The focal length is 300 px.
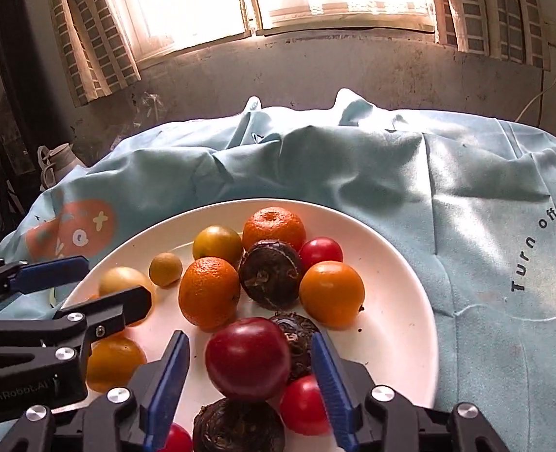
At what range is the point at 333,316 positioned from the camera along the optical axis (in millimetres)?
162

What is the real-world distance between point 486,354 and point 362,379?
106 millimetres

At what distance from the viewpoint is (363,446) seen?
0.058m

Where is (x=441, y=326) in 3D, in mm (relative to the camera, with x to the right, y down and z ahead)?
(100, 57, 153)

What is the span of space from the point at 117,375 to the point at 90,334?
0.052m

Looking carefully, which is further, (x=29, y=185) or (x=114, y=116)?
(x=29, y=185)

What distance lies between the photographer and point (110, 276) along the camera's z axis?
18.6cm

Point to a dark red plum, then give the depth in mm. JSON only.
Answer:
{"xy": [248, 358], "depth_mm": 109}

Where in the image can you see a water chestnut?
[240, 441]

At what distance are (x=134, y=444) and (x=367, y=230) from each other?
185mm

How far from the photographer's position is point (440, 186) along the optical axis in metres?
0.238

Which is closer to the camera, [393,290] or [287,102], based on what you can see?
[393,290]

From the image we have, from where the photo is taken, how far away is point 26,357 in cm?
6.6

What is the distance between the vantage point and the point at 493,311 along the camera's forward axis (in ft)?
0.492

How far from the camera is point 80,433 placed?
0.168 feet

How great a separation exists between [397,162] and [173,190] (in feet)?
0.735

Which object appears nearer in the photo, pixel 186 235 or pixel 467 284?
pixel 467 284

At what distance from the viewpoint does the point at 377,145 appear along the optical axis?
265 millimetres

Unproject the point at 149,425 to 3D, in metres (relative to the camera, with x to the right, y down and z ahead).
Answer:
(-0.033, 0.051, 0.060)
